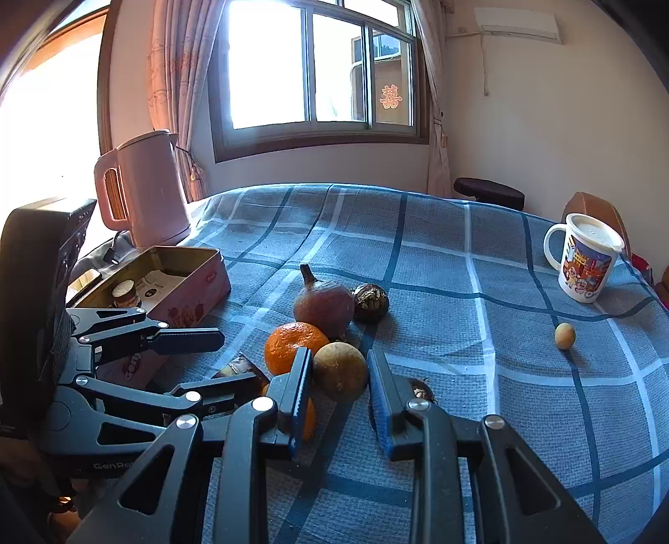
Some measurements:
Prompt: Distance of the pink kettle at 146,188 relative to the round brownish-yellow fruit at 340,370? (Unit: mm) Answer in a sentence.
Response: As the crow flies, the round brownish-yellow fruit at 340,370 to the pink kettle at 146,188 is 486 mm.

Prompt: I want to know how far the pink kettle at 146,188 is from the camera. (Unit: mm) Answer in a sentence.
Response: Relative to the camera, the pink kettle at 146,188 sits at a depth of 353 mm.

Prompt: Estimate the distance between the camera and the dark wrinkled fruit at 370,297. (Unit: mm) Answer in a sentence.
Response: From the lens, the dark wrinkled fruit at 370,297 is about 224 mm away.

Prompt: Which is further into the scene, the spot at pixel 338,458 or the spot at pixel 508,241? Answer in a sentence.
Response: Checking the spot at pixel 338,458 against the spot at pixel 508,241, the farther from the camera turns out to be the spot at pixel 508,241.

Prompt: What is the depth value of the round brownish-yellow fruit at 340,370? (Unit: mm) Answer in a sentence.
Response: From the viewpoint of this photo, the round brownish-yellow fruit at 340,370 is 107 mm away.

